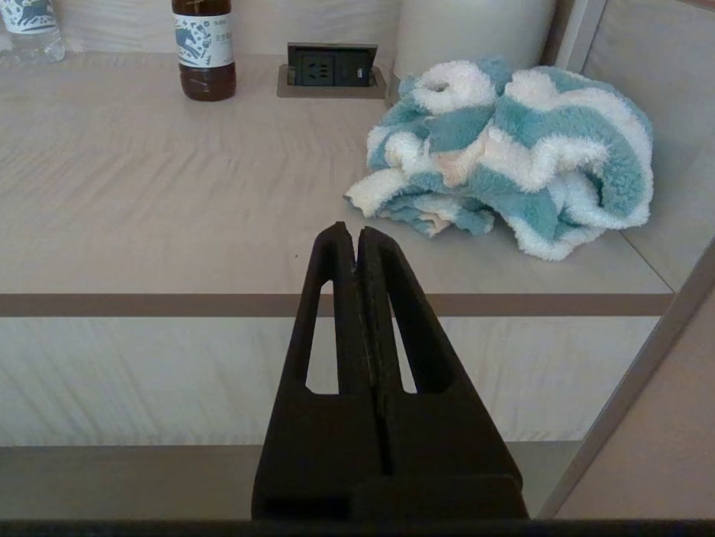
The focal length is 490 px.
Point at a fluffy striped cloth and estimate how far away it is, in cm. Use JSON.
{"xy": [520, 144], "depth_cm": 30.0}
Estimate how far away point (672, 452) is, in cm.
34.9
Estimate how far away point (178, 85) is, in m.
0.59
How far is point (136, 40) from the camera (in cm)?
69.2
